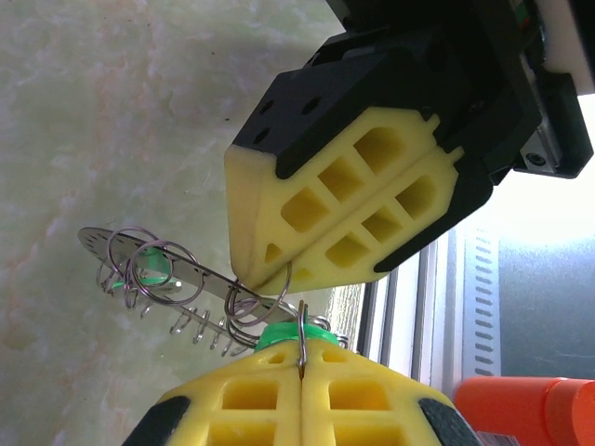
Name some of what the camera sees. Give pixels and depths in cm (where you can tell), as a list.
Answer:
- green-headed key [282,334]: 9.5 cm
- keyring [149,268]

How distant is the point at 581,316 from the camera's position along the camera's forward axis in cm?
38.1

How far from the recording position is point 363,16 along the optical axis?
0.103m

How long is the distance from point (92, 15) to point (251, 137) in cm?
37.8

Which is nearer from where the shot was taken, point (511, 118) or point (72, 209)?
point (511, 118)

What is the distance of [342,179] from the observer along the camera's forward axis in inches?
3.64

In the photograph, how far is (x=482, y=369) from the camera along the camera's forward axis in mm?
329

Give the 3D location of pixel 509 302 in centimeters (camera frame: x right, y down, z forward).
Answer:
(21.4, 8.1, 36.5)

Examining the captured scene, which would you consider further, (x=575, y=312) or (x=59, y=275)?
(x=575, y=312)

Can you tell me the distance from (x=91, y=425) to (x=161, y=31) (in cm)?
36.3

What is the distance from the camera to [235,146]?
106 mm

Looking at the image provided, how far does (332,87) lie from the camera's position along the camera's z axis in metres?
0.083

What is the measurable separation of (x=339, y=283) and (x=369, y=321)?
0.759 ft

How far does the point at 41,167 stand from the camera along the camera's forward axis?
0.296 meters

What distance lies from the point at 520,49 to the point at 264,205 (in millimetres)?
69

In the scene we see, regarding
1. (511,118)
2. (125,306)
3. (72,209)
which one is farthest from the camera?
(72,209)

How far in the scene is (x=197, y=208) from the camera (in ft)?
1.040

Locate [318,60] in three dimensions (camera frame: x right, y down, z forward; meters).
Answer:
(0.007, -0.054, 0.121)
